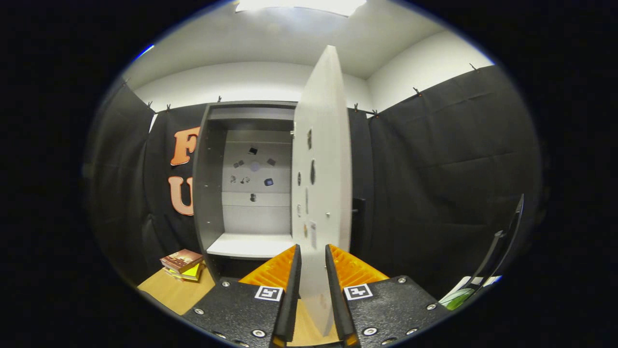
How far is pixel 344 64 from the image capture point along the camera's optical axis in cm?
153.9

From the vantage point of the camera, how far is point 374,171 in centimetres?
121.0

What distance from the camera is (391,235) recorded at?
99.3 cm

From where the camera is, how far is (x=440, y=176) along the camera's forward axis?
73.4 centimetres

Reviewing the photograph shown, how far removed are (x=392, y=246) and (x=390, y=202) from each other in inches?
14.85

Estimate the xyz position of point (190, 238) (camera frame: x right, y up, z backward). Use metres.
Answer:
(-0.859, -0.470, -0.792)

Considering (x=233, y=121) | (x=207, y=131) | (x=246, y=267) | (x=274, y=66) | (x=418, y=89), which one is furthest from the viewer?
(x=274, y=66)

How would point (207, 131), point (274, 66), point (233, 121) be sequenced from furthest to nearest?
point (274, 66), point (233, 121), point (207, 131)

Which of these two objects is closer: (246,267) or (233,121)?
(233,121)

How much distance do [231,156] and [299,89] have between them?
3.671 feet

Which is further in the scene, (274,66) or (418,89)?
(274,66)

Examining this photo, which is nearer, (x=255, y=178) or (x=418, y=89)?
(x=255, y=178)

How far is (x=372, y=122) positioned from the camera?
125.6cm

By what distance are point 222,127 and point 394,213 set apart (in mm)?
1226

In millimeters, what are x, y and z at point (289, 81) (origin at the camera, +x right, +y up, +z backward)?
(-243, 1166, -1319)

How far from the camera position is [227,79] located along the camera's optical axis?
3.584 feet

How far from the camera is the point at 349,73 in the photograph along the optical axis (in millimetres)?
1711

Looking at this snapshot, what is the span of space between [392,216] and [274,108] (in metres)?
1.062

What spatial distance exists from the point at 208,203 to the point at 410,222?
1149mm

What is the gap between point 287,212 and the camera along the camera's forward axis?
0.803 meters

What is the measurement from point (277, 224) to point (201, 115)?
108.4 centimetres

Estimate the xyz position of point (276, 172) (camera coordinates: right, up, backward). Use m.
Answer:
(-0.191, 0.044, -0.810)

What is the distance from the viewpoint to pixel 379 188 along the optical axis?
1.154 metres
